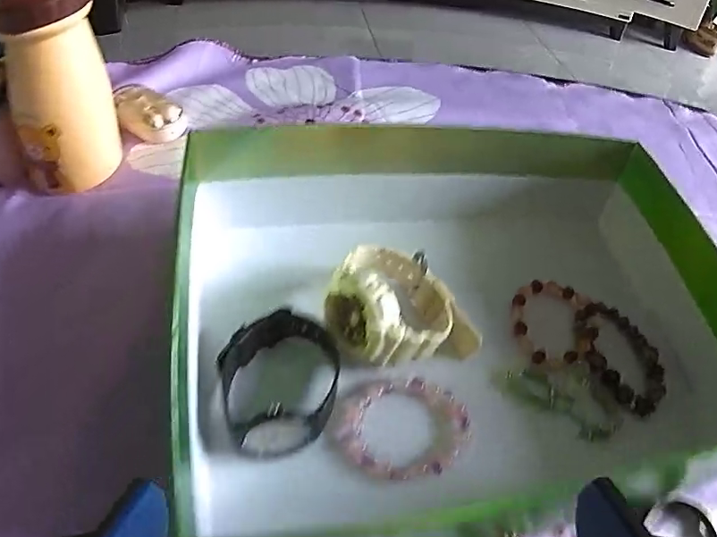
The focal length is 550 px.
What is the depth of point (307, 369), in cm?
26.7
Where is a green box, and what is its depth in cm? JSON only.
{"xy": [406, 151], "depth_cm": 29.3}
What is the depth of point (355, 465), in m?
0.24
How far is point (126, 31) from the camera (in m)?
1.37
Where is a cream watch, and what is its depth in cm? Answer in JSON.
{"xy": [390, 306], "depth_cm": 24.7}
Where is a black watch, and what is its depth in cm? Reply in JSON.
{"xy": [276, 381], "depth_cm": 26.0}
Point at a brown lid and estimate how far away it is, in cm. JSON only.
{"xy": [45, 5], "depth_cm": 22.5}
